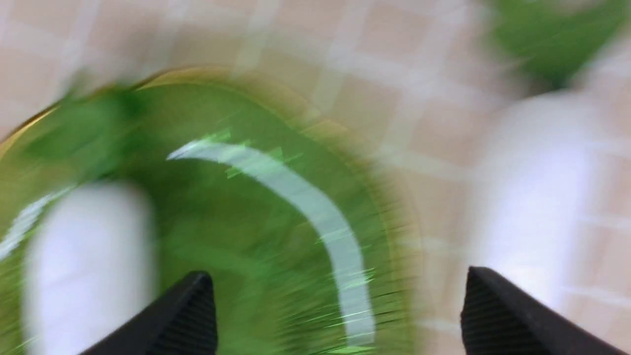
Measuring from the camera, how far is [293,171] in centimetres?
23.3

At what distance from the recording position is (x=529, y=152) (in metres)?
0.226

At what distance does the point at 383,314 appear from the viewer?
23.7 centimetres

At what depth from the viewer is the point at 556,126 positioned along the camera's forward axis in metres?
0.225

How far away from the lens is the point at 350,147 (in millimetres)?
233

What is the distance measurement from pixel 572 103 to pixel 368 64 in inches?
4.05

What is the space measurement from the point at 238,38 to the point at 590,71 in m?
0.177

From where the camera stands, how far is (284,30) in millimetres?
227

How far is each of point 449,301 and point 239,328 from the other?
11.1 cm

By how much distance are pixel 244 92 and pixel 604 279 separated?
0.207m

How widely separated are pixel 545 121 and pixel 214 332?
0.190 meters

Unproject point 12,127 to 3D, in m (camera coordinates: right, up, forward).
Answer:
(-0.165, 0.030, 0.236)

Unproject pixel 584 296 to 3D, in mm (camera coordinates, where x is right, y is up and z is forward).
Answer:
(132, -56, 229)

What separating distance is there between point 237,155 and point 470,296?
0.152 meters

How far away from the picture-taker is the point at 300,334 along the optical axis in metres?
0.237

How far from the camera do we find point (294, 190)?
234 mm

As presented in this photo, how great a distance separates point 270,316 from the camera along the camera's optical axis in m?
0.237

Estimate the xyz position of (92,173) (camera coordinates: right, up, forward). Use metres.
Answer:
(-0.112, 0.006, 0.217)
